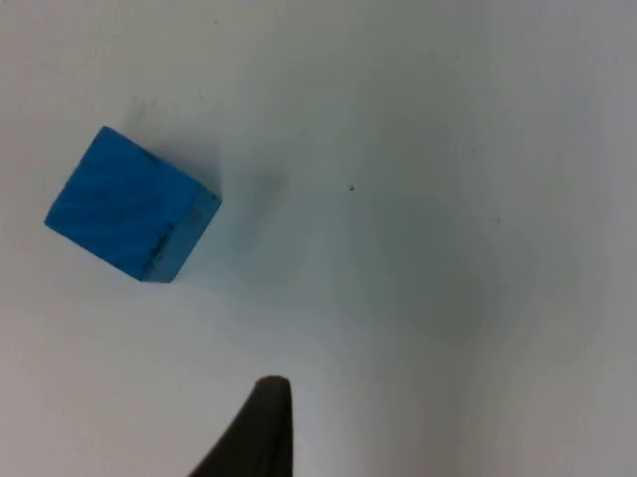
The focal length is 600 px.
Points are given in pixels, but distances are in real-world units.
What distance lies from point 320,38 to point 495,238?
134mm

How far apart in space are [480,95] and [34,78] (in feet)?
0.741

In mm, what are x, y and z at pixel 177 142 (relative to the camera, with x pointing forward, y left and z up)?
(308, 71, 57)

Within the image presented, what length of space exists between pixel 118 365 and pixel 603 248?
24.5 centimetres

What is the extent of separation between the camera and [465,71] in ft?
1.011

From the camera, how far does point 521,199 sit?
30.3cm

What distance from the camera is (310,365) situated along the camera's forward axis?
29.8 cm

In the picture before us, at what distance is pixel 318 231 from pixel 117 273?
10.2 centimetres

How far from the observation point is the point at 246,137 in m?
0.307

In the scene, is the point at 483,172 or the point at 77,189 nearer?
the point at 77,189

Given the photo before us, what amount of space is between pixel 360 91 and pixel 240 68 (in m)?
0.062

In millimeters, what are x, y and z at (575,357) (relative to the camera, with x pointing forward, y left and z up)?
(296, -125, -49)

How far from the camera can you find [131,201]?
25.6 centimetres

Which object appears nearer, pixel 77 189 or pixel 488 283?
pixel 77 189

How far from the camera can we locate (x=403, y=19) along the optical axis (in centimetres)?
31.1

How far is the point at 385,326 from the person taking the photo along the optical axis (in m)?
0.299

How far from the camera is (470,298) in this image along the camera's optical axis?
299 millimetres

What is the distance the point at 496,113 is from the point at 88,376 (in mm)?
241

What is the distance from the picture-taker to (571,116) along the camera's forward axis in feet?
1.002

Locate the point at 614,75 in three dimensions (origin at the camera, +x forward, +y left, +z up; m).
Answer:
(0.307, -0.149, 0.091)
